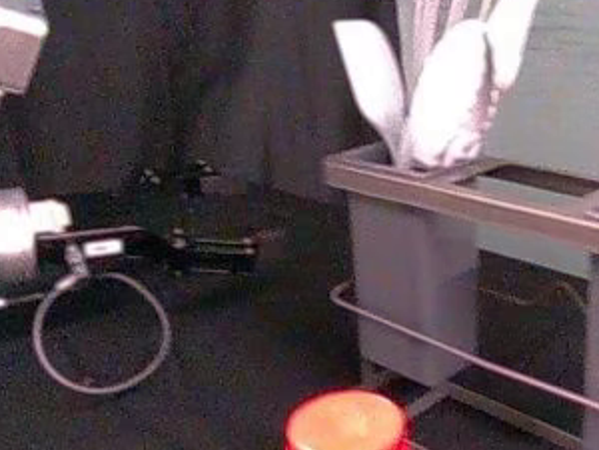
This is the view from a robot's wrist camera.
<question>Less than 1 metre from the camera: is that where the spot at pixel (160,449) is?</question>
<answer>Yes.</answer>
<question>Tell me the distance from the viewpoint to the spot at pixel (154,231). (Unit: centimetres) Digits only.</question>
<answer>50.3</answer>
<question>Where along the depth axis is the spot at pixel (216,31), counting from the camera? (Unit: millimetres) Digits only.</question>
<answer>1021</answer>
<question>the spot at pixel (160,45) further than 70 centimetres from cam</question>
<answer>Yes.</answer>
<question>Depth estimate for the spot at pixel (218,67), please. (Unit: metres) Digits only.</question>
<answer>1.040</answer>
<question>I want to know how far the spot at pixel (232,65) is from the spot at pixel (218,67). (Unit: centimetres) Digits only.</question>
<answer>2.0</answer>
